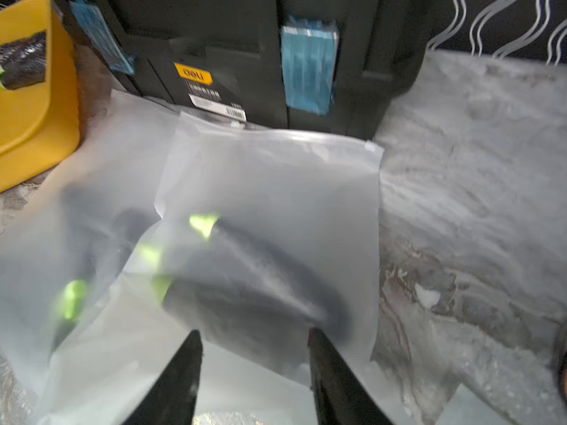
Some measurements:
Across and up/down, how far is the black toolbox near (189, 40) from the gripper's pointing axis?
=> 7.3 cm to the left; 12.3 cm up.
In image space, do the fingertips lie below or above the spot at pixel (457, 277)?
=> Below.
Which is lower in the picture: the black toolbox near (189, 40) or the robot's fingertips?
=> The robot's fingertips.
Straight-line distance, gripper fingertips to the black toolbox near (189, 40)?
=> 26.9 cm.
